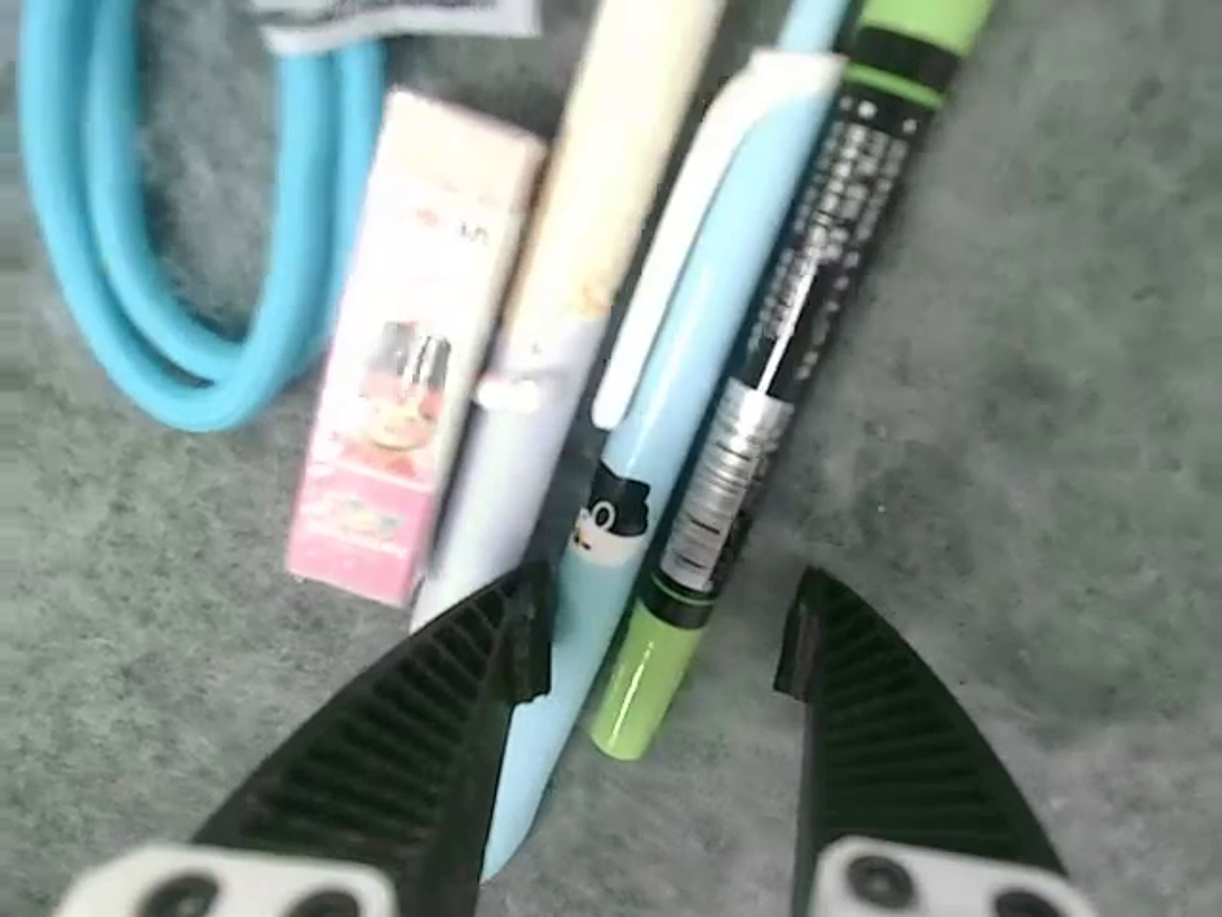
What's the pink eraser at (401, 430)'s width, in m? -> 0.016
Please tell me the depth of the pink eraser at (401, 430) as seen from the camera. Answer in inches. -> 4.0
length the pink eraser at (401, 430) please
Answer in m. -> 0.059
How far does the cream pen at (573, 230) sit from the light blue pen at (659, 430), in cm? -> 2.8
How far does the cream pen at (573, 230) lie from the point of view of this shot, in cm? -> 9.7
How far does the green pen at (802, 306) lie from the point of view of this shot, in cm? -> 10.5
